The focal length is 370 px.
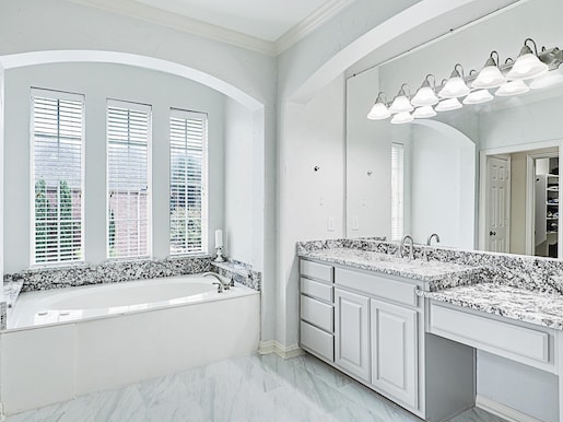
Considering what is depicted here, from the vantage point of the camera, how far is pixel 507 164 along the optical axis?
2.49m

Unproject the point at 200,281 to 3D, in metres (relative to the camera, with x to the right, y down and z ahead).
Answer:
(-0.86, 0.74, 3.93)

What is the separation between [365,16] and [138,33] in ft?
5.16

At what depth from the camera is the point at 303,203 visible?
3248 mm

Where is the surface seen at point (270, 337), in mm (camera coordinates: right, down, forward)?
(-102, 1113, 3344)

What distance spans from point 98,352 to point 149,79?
2781 mm

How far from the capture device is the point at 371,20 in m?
2.35

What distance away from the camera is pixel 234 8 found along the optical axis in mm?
2641

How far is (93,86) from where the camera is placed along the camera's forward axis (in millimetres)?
3634

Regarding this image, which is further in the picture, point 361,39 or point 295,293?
point 295,293

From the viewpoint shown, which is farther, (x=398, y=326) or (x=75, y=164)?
(x=75, y=164)

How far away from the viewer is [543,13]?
2131 millimetres

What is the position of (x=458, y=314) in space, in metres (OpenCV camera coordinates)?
(0.93, 0.54, 2.04)

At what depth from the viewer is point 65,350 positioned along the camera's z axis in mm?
2441

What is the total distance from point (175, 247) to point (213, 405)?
207 cm

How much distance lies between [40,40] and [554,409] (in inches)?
146

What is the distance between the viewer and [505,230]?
2.45m

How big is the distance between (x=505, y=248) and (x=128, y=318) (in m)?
2.57

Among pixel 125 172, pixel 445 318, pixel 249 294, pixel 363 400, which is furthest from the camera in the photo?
pixel 125 172

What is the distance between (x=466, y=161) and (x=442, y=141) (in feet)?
0.89

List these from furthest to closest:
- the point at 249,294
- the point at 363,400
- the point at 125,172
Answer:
the point at 125,172 > the point at 249,294 > the point at 363,400

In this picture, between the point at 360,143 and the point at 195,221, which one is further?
the point at 195,221

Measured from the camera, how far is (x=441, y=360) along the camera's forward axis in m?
2.32
